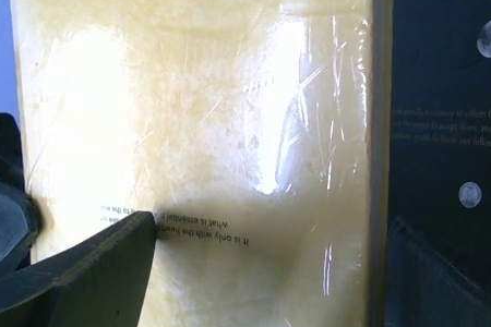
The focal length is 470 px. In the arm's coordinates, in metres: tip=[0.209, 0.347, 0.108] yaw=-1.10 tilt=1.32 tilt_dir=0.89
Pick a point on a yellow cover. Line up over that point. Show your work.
Yellow cover: pixel (201, 7)
Spot straight below the gripper: (268, 225)
Error right in the image ≈ 0.019 m (as if seen from straight overhead; perspective puts the point's pixel left of the landing spot)
Error up in the image ≈ 0.057 m
Image right, in the arm's axes = (cos(yaw), sin(yaw)) = (cos(-1.10), sin(-1.10)) = (0.454, -0.891)
Image up, in the arm's axes = (-sin(yaw), cos(yaw)) = (0.891, 0.454)
Move = error right · image right + error up · image up = 0.019 · (0.454, -0.891) + 0.057 · (0.891, 0.454) = (0.059, 0.009) m
Target = tip + move = (0.209, 0.347) + (0.059, 0.009) = (0.268, 0.356) m
Distance to move = √(0.059² + 0.009²) = 0.060 m
Lined up before moving (within 0.02 m)? 0.060 ≥ 0.02, so no
